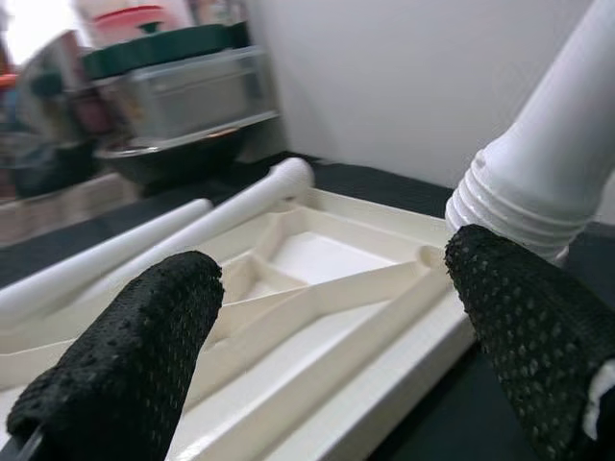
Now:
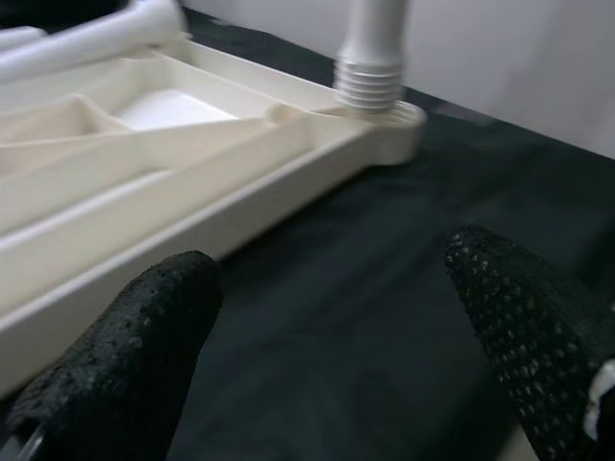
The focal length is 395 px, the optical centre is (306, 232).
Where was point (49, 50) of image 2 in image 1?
[219, 218]
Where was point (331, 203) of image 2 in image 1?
hidden
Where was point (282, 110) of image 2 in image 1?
[425, 251]
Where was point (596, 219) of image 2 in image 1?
out of view
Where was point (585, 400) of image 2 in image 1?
on the gripper
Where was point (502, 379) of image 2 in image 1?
on the gripper
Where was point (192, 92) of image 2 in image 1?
[329, 235]
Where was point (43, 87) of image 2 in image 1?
[216, 248]
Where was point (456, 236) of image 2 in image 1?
on the gripper
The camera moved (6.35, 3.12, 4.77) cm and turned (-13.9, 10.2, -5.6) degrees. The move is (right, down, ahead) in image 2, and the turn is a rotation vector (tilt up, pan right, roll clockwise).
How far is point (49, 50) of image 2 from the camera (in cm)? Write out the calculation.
In image 1: (219, 218)
Lens distortion: small
Without the rotation = (219, 218) rotated by (13.9, -10.2, 5.6) degrees = (143, 102)
Disparity in x = 143 - 49 = 94 px
Pixels from centre = 143 - 306 = -163 px
Depth = (focal length × move right - pixels from centre × move ahead) / disparity = (395 × 6.35 - (-163) × 4.77) / 94 = (2508.25 - (-777.51)) / 94 = 3285.76 / 94 = 35.0 cm
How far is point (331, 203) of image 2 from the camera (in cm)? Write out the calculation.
In image 1: hidden, so can't triangulate
Depth by eye ≈ 26.1 cm
